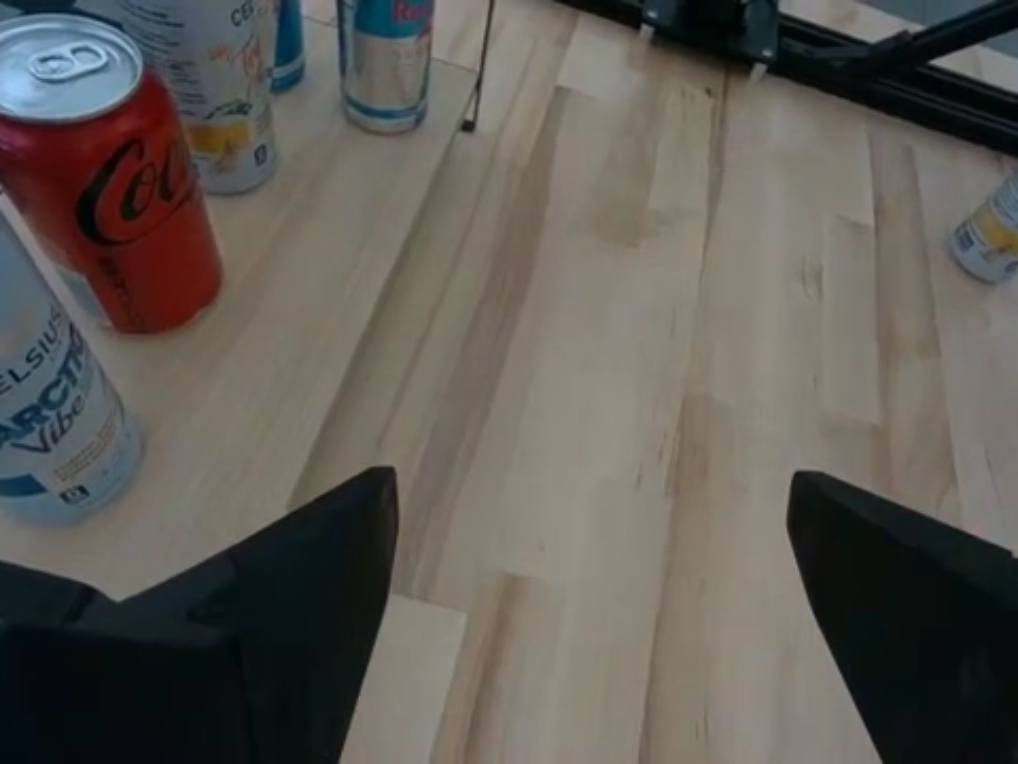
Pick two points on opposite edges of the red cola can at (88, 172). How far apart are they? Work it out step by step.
Actual size ≈ 6.8 cm
Edge pixels: (24, 217), (177, 113)
Apparent size = √((177 - 24)² + (217 - 113)²) = 185 px
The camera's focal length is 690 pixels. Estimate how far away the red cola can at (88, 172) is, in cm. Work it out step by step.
Depth = focal length × actual size / apparent size = 690 × 6.8 / 185 = 25.4 cm
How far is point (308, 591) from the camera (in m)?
0.07
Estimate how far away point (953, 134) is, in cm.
64.2
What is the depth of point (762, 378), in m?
0.45
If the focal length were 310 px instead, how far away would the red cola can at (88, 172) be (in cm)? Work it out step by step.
Depth = focal length × actual size / apparent size = 310 × 6.8 / 185 = 11.4 cm
